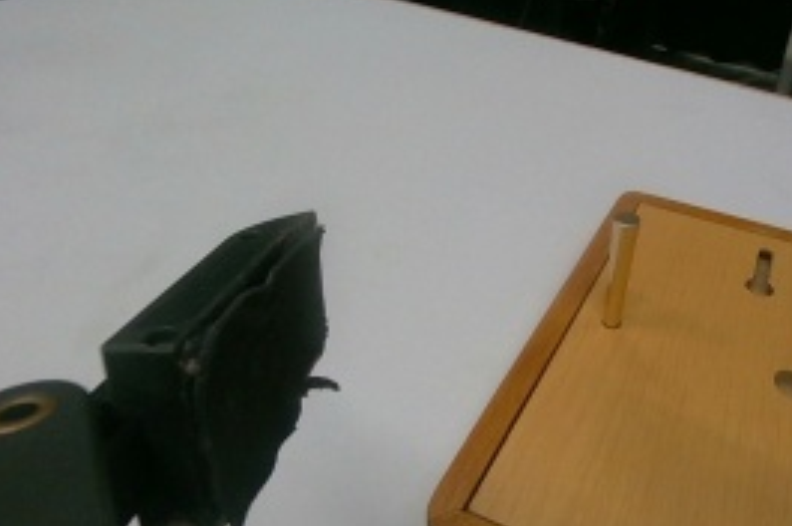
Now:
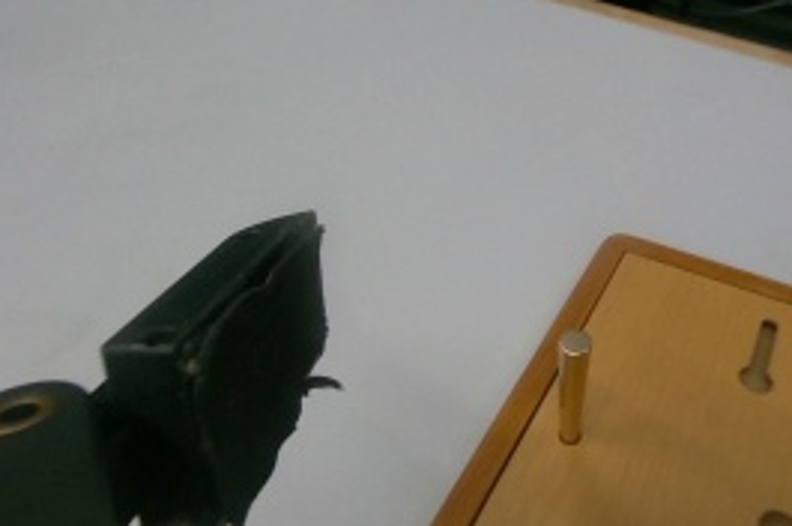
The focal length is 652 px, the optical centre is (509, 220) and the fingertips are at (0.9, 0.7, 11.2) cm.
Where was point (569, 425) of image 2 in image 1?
[611, 314]
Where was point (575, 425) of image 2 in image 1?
[616, 314]
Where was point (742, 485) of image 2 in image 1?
[757, 355]
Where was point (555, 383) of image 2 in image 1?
[595, 287]
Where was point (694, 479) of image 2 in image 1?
[718, 351]
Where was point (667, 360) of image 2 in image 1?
[685, 274]
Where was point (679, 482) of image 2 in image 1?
[706, 353]
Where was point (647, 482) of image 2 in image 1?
[679, 353]
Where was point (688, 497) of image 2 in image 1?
[715, 363]
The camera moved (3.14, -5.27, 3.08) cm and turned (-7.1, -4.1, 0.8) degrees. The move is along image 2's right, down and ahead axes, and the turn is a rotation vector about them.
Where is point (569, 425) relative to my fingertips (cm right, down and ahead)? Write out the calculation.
Same point in image 1: (611, 314)
Lens distortion: small
Without the rotation = (611, 314) rotated by (7.1, 4.1, -0.8) degrees = (659, 232)
Disparity in y = 232 − 425 = -193 px
Pixels from centre = 232 − 220 = 12 px
Depth = (focal length × move down − pixels from centre × move ahead) / disparity = (652 × (-5.27) − 12 × 3.08) / (-193) = (-3436.04 − 36.96) / (-193) = -3473 / (-193) = 18.0 cm
Right of the camera = (x − centre x) × depth / focal length = (569 − 509) × 18.0 / 652 = 1.7 cm
Down from the camera = (y − centre y) × depth / focal length = (425 − 220) × 18.0 / 652 = 5.7 cm
Offset = (right, down, depth) − fingertips = (1.7, 5.7, 18.0) − (0.9, 0.7, 11.2) = (0.8, 5.0, 6.8) cm
Between the fingers? no
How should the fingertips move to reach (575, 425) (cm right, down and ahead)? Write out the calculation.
Same point in image 1: (616, 314)
Lens distortion: small
Without the rotation = (616, 314) rotated by (7.1, 4.1, -0.8) degrees = (664, 231)
Disparity in y = 231 − 425 = -194 px
Pixels from centre = 231 − 220 = 11 px
Depth = (focal length × move down − pixels from centre × move ahead) / disparity = (652 × (-5.27) − 11 × 3.08) / (-194) = (-3436.04 − 33.88) / (-194) = -3469.92 / (-194) = 17.9 cm
Right of the camera = (x − centre x) × depth / focal length = (575 − 509) × 17.9 / 652 = 1.8 cm
Down from the camera = (y − centre y) × depth / focal length = (425 − 220) × 17.9 / 652 = 5.6 cm
Offset = (right, down, depth) − fingertips = (1.8, 5.6, 17.9) − (0.9, 0.7, 11.2) = (0.9, 4.9, 6.7) cm
Between the fingers? no
